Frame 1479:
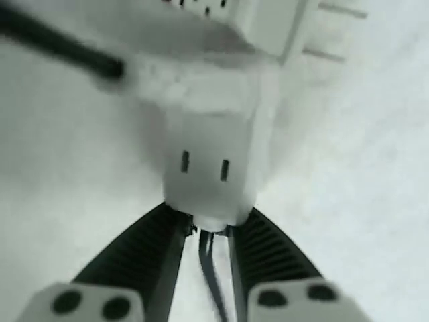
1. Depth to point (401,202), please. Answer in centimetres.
12.5
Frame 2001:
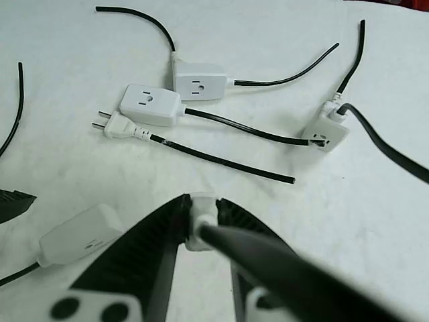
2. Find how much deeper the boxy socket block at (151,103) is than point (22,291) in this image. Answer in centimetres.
4.8
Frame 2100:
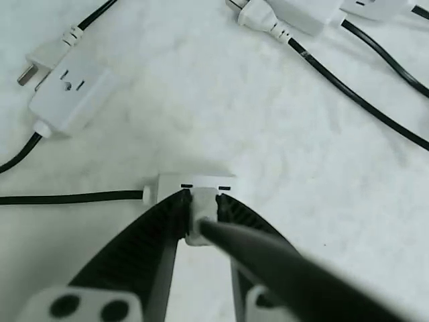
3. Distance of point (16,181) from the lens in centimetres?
19.0
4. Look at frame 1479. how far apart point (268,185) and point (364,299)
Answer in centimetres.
8.5
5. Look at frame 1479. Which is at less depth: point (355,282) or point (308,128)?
point (308,128)
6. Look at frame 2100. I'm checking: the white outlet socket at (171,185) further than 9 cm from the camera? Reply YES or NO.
YES
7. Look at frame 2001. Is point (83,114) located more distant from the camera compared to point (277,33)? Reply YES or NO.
NO
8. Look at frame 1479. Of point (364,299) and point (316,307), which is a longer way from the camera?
point (364,299)
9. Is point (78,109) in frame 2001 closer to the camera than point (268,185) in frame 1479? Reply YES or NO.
NO
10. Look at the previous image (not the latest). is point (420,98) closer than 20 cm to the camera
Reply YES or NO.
NO
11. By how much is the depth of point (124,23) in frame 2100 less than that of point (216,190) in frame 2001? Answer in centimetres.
3.5
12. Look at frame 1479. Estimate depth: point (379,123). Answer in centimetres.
11.0
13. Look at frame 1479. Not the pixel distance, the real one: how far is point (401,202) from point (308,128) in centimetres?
5.3
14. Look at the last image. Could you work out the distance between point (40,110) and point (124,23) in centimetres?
8.5
